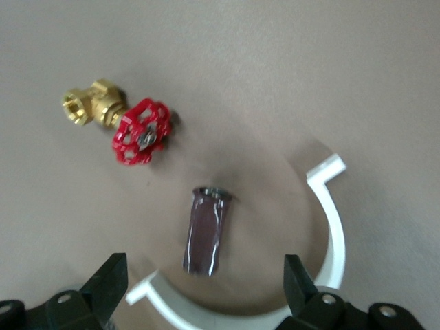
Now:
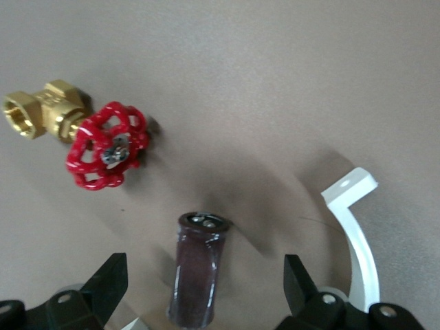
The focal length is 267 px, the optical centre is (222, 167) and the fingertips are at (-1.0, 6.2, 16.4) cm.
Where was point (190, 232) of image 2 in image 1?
[201, 200]
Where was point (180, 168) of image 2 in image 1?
[195, 151]
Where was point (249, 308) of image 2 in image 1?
[246, 264]
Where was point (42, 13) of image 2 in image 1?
[90, 25]
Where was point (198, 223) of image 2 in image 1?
[208, 194]
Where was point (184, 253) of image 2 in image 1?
[196, 216]
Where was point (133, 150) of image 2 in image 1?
[159, 136]
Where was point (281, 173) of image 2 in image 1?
[274, 157]
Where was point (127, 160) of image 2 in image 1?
[154, 143]
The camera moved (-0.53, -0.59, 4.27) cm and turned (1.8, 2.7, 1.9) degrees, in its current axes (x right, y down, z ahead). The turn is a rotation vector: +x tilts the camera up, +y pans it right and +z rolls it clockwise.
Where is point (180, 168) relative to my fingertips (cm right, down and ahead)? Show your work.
In image 1: (195, 151)
Lens distortion: small
Corrected for the turn = (195, 151) rotated by (-1.8, -2.7, -1.9) degrees = (182, 160)
Parallax in y = 160 - 168 = -8 px, too small to triangulate
Depth ≈ 16.8 cm
Right of the camera = (x - centre x) * depth / focal length = (180 - 222) * 16.8 / 267 = -2.6 cm
Down from the camera = (y - centre y) * depth / focal length = (168 - 167) * 16.8 / 267 = 0.1 cm
From the fingertips = (right, down, depth) - fingertips = (-2.6, 0.1, 16.8) - (-1.0, 6.2, 16.4) = (-1.6, -6.1, 0.4) cm
Between the fingers? no
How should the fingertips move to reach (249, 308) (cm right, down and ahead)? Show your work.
In image 1: (246, 264)
Lens distortion: small
Corrected for the turn = (246, 264) rotated by (-1.8, -2.7, -1.9) degrees = (237, 273)
Parallax in y = 273 - 308 = -35 px
Pixels from centre = 273 - 167 = 106 px
Depth = (focal length * move down - pixels from centre * move ahead) / parallax = (267 * (-0.59) - 106 * 4.27) / (-35) = (-157.53 - 452.62) / (-35) = -610.15 / (-35) = 17.4 cm
Right of the camera = (x - centre x) * depth / focal length = (249 - 222) * 17.4 / 267 = 1.8 cm
Down from the camera = (y - centre y) * depth / focal length = (308 - 167) * 17.4 / 267 = 9.2 cm
From the fingertips = (right, down, depth) - fingertips = (1.8, 9.2, 17.4) - (-1.0, 6.2, 16.4) = (2.8, 3.0, 1.0) cm
Between the fingers? no
